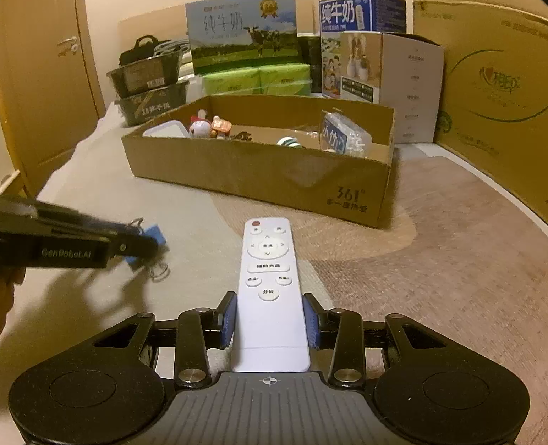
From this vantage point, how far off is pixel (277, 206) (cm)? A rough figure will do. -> Approximately 27 centimeters
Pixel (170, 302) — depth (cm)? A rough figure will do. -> Approximately 18 centimeters
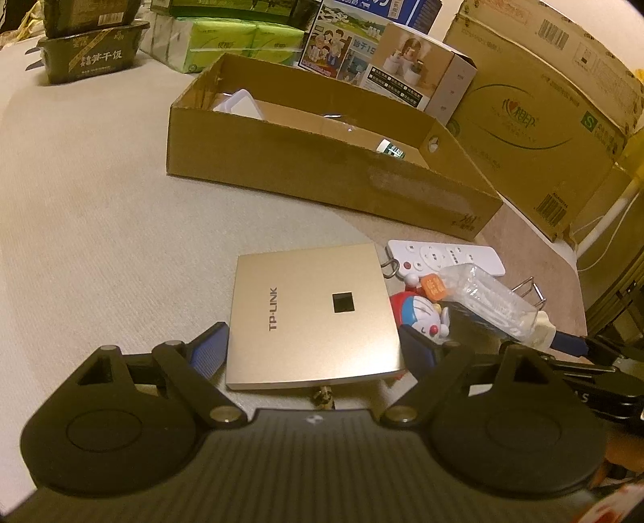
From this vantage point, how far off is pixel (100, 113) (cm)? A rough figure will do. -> Approximately 26 centimeters
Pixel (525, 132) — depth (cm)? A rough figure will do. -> Approximately 41 centimeters
